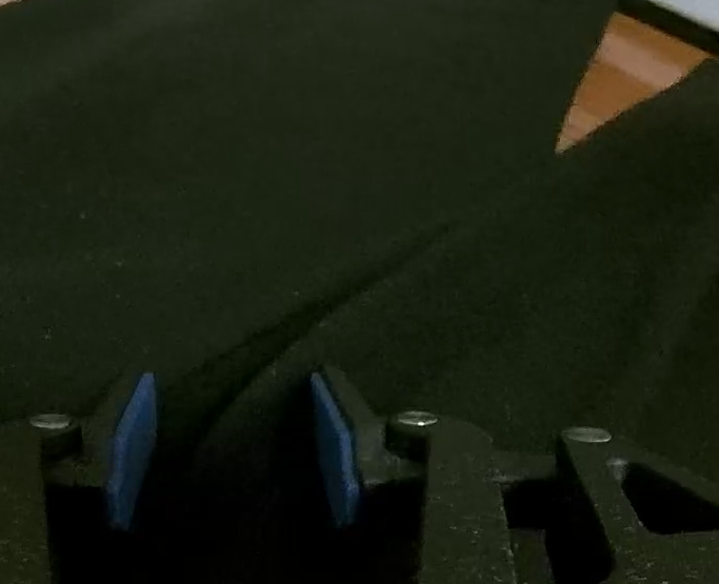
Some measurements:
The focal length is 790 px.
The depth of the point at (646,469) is 0.092 m.
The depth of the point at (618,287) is 0.223 m.
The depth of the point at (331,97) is 0.300 m.
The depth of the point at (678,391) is 0.195 m.
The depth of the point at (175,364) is 0.172 m.
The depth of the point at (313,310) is 0.197 m.
